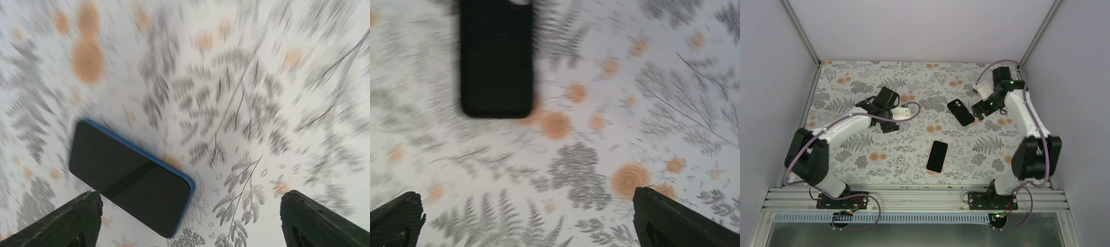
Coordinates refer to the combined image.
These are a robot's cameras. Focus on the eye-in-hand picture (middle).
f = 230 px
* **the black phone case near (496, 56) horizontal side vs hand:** left
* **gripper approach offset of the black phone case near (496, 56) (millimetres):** 158
